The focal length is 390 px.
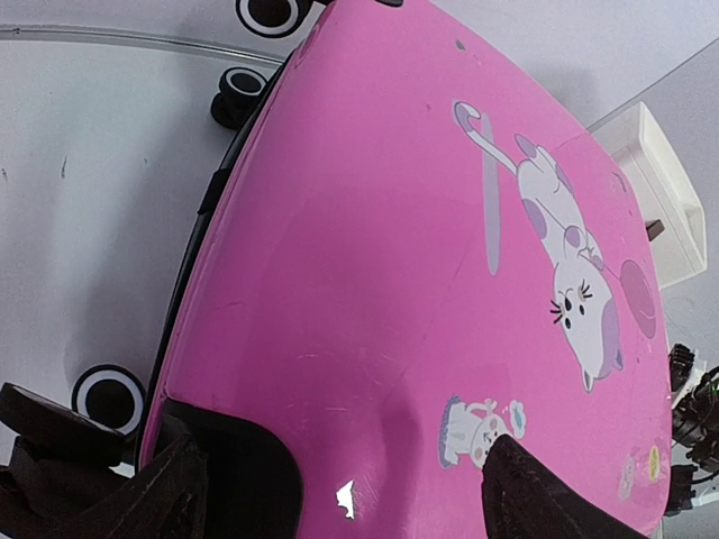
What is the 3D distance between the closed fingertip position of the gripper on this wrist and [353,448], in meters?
0.004

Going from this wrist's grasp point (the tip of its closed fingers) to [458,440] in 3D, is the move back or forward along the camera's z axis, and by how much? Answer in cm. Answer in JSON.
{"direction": "forward", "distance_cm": 2.0}

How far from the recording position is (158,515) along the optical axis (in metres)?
0.065

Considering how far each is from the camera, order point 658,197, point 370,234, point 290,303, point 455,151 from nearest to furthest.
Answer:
point 290,303
point 370,234
point 455,151
point 658,197

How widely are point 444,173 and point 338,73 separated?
6.2 centimetres

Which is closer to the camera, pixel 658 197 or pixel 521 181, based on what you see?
pixel 521 181

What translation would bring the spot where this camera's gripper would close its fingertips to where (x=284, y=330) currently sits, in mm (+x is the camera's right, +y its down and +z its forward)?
(-16, -35, 7)

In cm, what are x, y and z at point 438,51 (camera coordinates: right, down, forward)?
(5.3, -12.7, 20.2)

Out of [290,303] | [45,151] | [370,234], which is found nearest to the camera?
[290,303]

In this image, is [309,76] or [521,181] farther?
[521,181]

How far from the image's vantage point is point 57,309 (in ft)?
0.797

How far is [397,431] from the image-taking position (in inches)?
4.08

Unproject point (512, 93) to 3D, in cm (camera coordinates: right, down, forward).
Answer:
(11.4, -11.9, 23.5)

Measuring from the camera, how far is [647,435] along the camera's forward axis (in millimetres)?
186

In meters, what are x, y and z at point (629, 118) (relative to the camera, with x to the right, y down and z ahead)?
(0.469, -0.244, 0.495)

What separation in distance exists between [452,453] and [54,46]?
0.531 m

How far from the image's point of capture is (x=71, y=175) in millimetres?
283

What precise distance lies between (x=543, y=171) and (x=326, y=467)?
0.206m

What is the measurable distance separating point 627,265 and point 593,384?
128 mm

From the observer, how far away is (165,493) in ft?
0.225

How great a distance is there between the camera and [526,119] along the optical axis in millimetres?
228

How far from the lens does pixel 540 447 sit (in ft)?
0.432

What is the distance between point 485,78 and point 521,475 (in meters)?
0.232

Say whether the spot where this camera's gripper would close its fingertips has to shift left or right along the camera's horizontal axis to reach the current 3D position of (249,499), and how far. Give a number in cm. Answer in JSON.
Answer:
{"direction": "left", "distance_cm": 2.3}

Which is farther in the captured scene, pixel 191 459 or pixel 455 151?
pixel 455 151

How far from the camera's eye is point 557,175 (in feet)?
0.726

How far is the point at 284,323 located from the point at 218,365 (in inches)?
0.83
